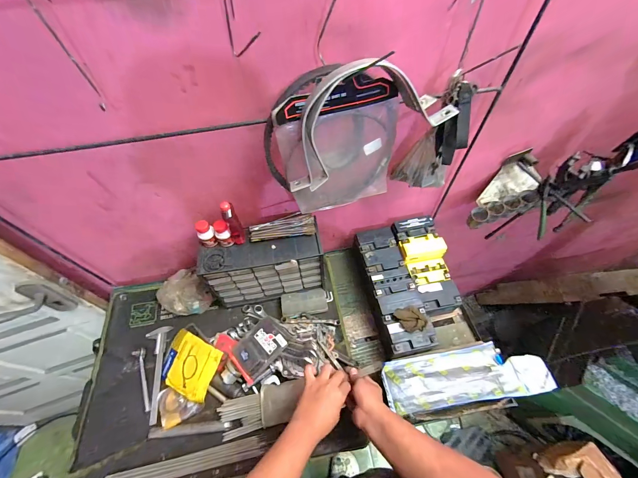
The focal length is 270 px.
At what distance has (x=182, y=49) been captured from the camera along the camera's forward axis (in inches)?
16.19

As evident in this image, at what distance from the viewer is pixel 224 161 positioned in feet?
1.93

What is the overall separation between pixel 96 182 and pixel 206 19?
0.40 meters

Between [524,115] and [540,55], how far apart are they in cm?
13.3

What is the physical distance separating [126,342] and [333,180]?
70.5cm

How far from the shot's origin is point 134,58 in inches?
16.00

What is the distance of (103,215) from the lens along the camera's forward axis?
0.62 metres

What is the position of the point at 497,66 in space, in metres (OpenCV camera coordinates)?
(0.336, -0.326, 0.518)

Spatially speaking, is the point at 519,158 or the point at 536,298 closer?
the point at 519,158

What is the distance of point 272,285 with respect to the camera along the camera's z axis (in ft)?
2.46

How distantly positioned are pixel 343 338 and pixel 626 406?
0.85 meters

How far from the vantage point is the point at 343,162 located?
0.55m

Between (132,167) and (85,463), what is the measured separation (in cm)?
65.2

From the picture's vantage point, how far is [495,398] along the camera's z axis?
1.964 feet

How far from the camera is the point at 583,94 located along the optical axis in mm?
598

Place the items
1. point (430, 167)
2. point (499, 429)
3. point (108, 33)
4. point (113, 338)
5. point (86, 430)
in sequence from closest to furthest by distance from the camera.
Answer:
1. point (108, 33)
2. point (430, 167)
3. point (86, 430)
4. point (113, 338)
5. point (499, 429)

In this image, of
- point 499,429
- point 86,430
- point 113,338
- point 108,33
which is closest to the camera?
point 108,33

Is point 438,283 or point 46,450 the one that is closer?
point 438,283

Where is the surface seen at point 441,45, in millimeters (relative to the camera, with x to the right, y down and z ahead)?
(207, -325, 462)

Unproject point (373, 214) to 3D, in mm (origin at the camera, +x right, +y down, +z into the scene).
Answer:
(161, -71, 812)

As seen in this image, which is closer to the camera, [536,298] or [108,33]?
[108,33]

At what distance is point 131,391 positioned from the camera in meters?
0.68

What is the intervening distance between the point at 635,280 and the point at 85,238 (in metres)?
1.90
